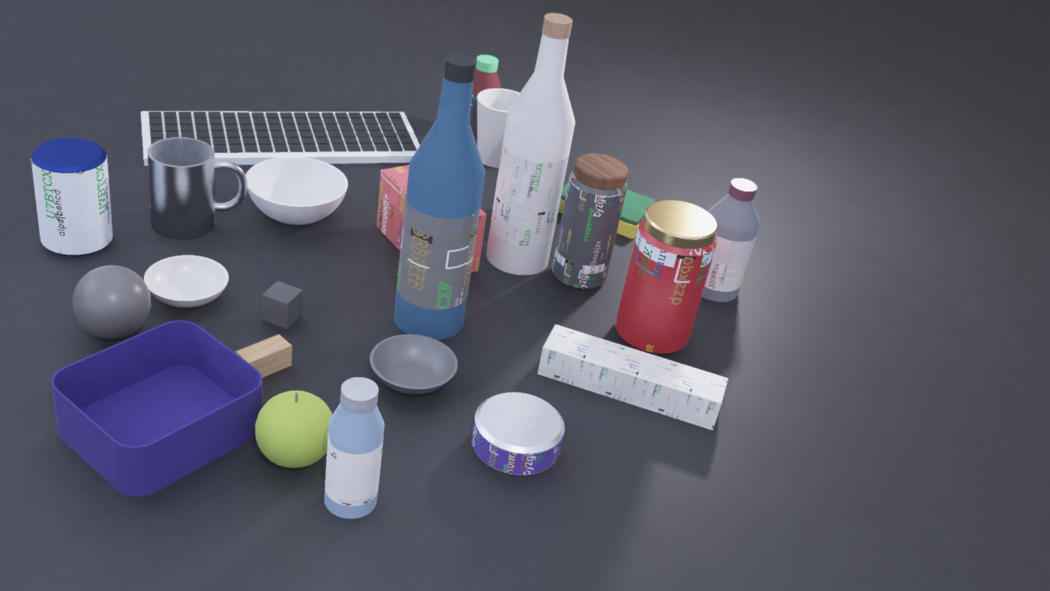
The ball at (111, 301) has a depth from the camera of 40.9 inches.
The jar at (589, 220) has a depth from the camera of 48.2 inches.
The surface at (652, 397) has a depth from the camera of 43.6 inches.
The surface at (234, 232) has a depth from the camera of 50.1 inches.
